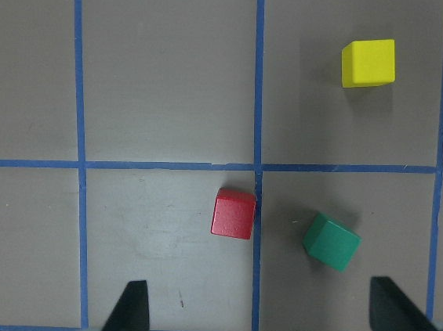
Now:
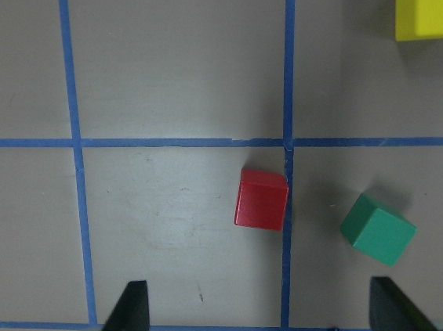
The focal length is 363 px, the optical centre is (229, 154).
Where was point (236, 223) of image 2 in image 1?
[212, 232]
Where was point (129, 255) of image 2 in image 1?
[120, 264]
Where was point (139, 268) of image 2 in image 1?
[128, 276]
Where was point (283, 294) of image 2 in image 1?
[254, 301]
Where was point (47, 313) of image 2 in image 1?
[43, 317]
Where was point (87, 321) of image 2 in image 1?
[79, 325]
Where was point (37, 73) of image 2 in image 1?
[53, 107]
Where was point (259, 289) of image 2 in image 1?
[233, 296]
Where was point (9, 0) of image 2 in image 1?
[35, 48]
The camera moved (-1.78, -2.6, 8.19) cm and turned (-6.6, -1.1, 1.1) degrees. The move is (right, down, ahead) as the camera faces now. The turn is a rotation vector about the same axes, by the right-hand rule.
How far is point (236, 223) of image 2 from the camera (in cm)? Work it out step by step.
Match in image 1: (212, 232)
Lens distortion: small
Corrected for the turn = (212, 232) rotated by (6.6, 1.1, -1.1) degrees = (220, 189)
Disparity in y = 189 - 223 = -34 px
Pixels from centre = 189 - 154 = 35 px
Depth = (focal length · move down - pixels from centre · move ahead) / disparity = (363 · (-2.6) - 35 · 8.19) / (-34) = (-943.8 - 286.65) / (-34) = -1230.45 / (-34) = 36.2 cm
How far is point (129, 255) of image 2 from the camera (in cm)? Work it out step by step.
Match in image 1: (120, 264)
Lens distortion: small
Corrected for the turn = (120, 264) rotated by (6.6, 1.1, -1.1) degrees = (132, 221)
Disparity in y = 221 - 255 = -34 px
Pixels from centre = 221 - 154 = 67 px
Depth = (focal length · move down - pixels from centre · move ahead) / disparity = (363 · (-2.6) - 67 · 8.19) / (-34) = (-943.8 - 548.73) / (-34) = -1492.53 / (-34) = 43.9 cm
